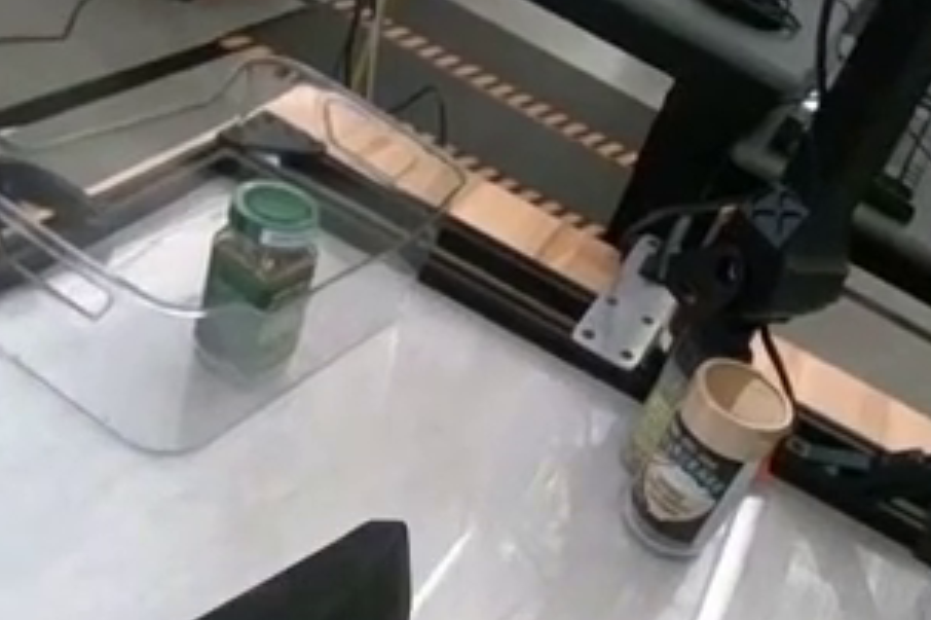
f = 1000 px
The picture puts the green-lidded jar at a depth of 51.2 centimeters.
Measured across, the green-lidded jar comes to 5.3 centimeters.
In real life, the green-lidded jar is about 10.3 centimeters long.
